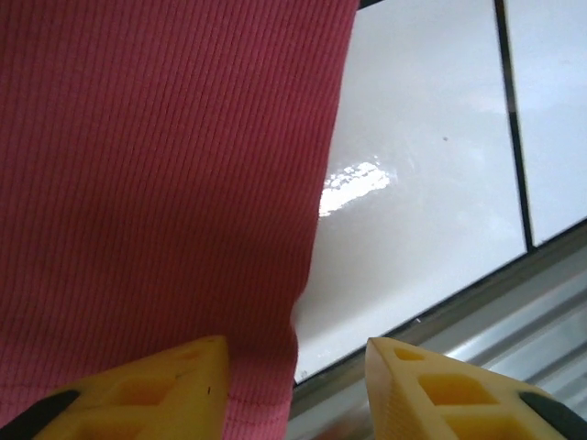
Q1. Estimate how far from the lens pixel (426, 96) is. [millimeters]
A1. about 103 millimeters

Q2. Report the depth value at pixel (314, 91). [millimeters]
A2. about 90 millimeters

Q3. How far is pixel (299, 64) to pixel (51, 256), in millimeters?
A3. about 74 millimeters

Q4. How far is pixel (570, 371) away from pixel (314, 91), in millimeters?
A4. about 175 millimeters

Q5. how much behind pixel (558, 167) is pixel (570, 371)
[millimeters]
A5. about 39 millimeters

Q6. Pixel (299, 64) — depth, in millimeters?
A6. about 87 millimeters

